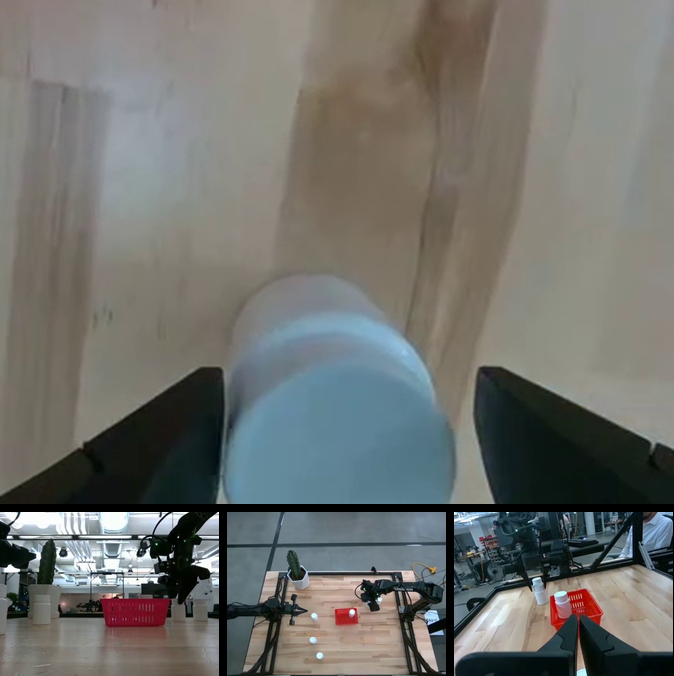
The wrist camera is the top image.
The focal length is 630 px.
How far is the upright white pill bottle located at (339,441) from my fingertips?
roughly 0.017 metres
